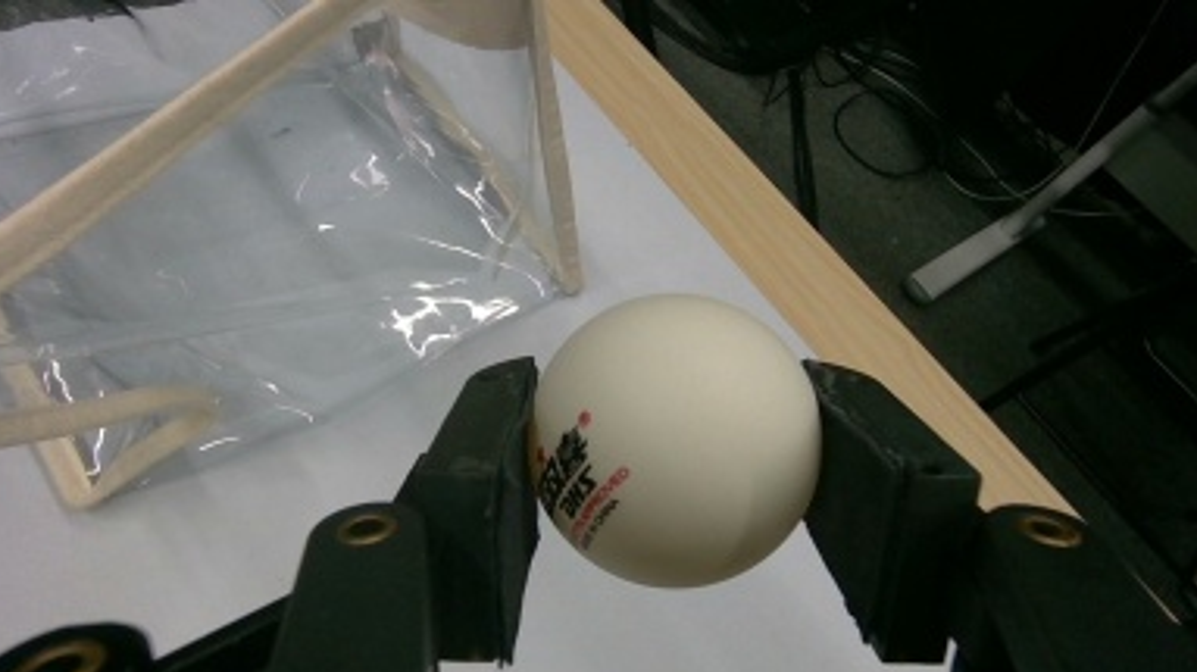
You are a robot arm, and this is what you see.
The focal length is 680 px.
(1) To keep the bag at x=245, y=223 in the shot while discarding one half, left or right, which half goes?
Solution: Right
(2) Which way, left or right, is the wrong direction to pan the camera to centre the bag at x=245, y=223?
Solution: Right
